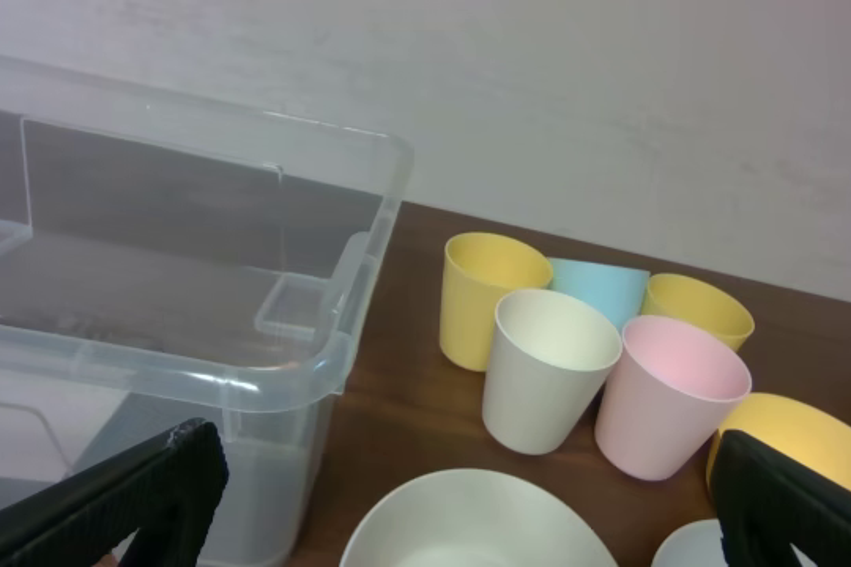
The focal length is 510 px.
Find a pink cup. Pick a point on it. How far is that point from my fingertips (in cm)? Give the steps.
Where the fingertips would meet: pixel (459, 469), depth ≈ 9.5 cm
Pink cup: pixel (651, 441), depth ≈ 29.8 cm
Forward = object depth - fingertip depth = 29.8 - 9.5 = 20.3 cm
Right of the fingertips ≈ 11.2 cm
Down from the fingertips ≈ 5.9 cm
Distance = √(forward² + right² + down²) = √(20.3² + 11.2² + 5.9²) = 23.9 cm
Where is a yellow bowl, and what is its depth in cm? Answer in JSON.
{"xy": [796, 427], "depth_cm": 34.2}
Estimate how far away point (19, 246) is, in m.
0.387
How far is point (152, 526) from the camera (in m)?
0.079
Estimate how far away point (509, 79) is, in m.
0.504
